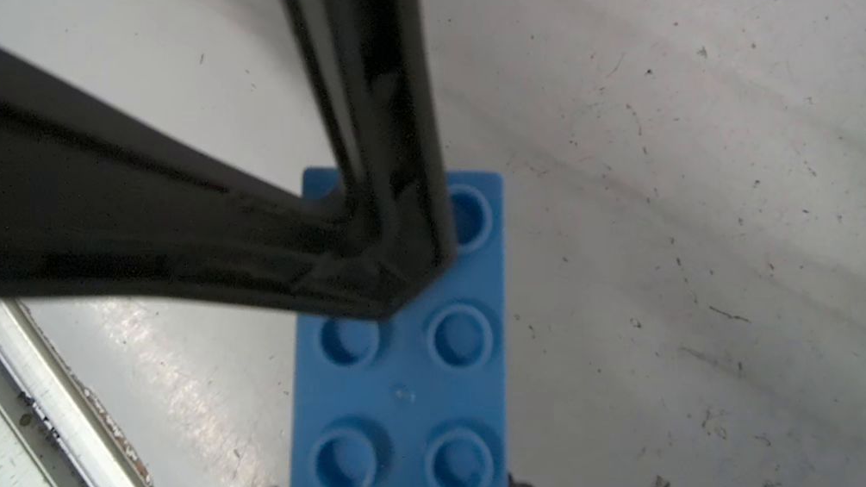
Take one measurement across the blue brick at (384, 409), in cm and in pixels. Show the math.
Real span ≈ 3.1 cm
Endpoints: (295, 409), (504, 409)
Span in pixels = 504 - 295 = 209 px
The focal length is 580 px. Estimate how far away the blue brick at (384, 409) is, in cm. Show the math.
Distance = focal length × real span / span in pixels = 580 × 3.1 / 209 = 8.6 cm
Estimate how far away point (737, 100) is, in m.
0.196
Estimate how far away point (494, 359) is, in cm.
8.7
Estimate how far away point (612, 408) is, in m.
0.180
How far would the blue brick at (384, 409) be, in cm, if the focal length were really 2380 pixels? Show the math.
Distance = focal length × real span / span in pixels = 2380 × 3.1 / 209 = 35.3 cm
